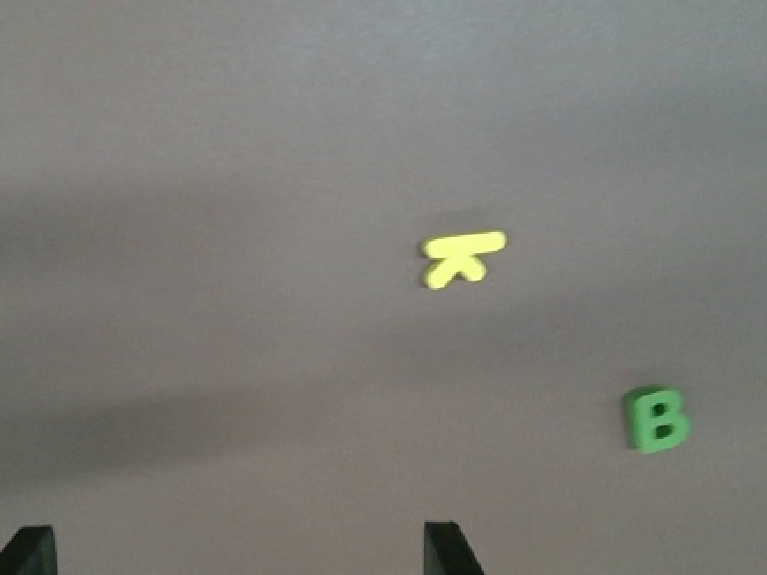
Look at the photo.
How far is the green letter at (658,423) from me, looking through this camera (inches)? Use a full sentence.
Measured from the camera, the green letter at (658,423) is 13 inches away.
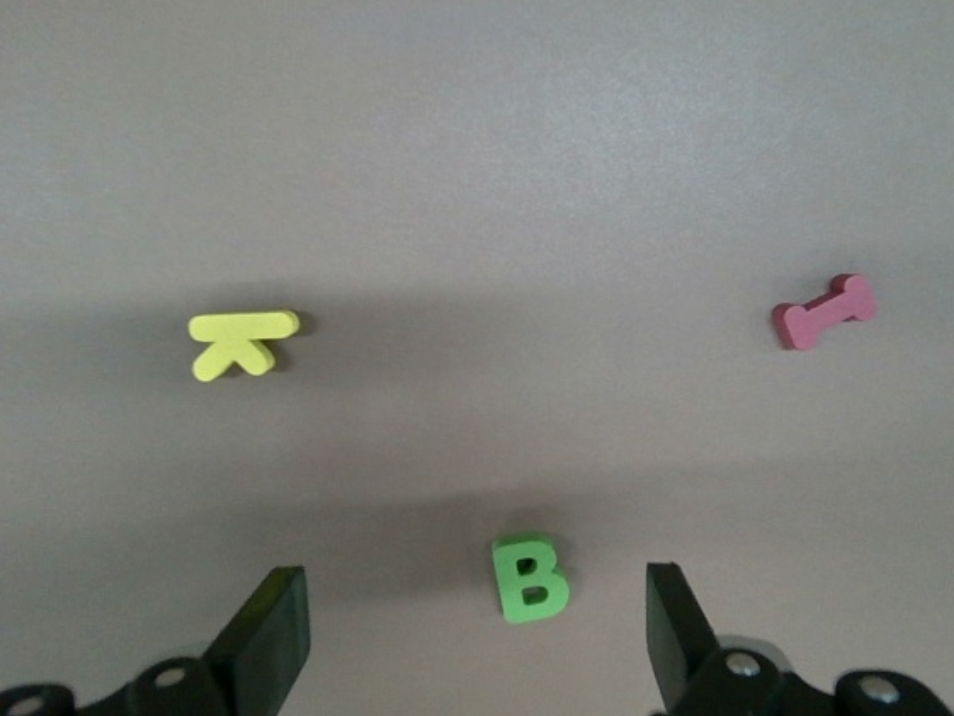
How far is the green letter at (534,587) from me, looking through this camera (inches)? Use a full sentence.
Measured from the camera, the green letter at (534,587) is 9 inches away.
